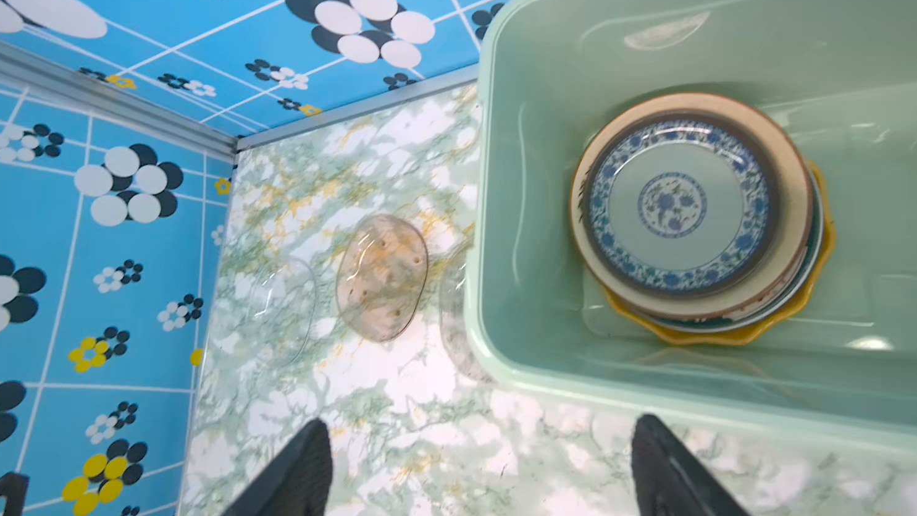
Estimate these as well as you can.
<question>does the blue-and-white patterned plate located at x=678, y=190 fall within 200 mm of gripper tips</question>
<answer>No</answer>
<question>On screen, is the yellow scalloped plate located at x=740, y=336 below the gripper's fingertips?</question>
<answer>No.</answer>
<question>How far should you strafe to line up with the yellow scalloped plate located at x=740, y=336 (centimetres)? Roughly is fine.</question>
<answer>Roughly 21 cm right.</answer>
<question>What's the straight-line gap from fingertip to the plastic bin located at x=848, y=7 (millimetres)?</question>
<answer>approx 344 mm</answer>
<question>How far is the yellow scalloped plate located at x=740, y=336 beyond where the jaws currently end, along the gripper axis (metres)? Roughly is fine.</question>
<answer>Around 0.19 m forward.</answer>
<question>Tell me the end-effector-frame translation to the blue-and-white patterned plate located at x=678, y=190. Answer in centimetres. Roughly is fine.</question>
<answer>Move 17 cm right, 6 cm down and 26 cm forward.</answer>
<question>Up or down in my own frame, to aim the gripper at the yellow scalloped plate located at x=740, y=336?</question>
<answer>In the gripper's own frame, pointing straight at the yellow scalloped plate located at x=740, y=336 requires the gripper to move down.</answer>
